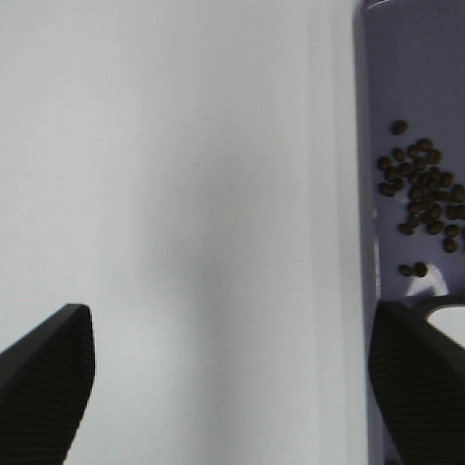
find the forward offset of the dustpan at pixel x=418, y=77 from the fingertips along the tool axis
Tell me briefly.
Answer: Estimated 23.8 centimeters.
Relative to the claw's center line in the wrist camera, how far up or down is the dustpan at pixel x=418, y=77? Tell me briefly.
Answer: Estimate: 4.1 centimeters up.
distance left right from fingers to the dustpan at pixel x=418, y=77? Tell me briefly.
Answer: 13.1 centimeters to the right, roughly.
